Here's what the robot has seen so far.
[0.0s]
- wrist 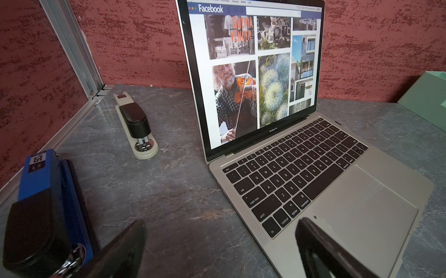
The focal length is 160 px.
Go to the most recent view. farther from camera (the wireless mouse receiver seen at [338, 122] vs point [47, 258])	wireless mouse receiver seen at [338, 122]
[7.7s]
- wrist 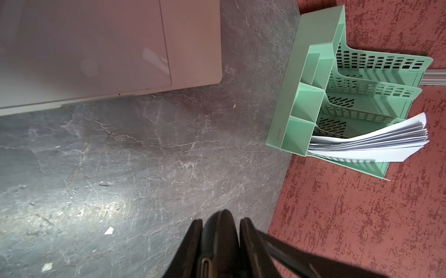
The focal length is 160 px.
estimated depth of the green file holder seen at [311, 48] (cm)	38.0
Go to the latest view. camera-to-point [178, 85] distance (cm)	18.4
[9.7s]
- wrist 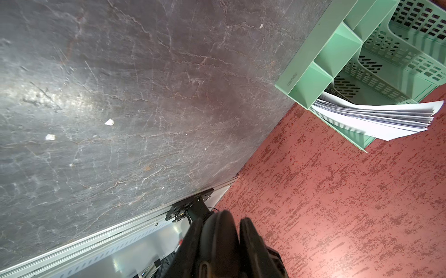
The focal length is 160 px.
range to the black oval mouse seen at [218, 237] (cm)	7.9
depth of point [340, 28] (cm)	33.9
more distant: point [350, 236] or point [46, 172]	point [350, 236]
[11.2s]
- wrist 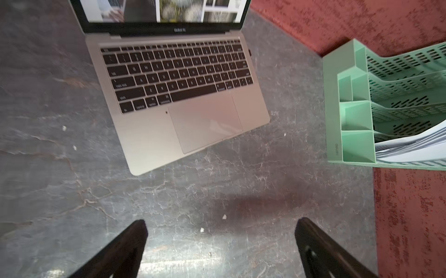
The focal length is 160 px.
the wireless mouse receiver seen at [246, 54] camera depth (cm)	37.0
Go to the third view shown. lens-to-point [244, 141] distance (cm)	51.3
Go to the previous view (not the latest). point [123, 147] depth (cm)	20.9
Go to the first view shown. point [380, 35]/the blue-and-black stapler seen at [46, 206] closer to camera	blue-and-black stapler seen at [46, 206]
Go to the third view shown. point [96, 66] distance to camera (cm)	13.5
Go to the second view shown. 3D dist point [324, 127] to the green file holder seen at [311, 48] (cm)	33.3
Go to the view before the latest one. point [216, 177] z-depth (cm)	57.0
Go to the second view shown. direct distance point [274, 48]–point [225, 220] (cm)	35.8
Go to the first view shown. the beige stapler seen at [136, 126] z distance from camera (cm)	21.2
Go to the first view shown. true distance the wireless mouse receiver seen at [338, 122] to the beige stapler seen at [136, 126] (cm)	40.4
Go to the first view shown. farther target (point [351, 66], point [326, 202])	point [351, 66]
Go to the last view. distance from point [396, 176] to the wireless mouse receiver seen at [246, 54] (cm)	66.3
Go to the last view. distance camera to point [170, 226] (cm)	26.2
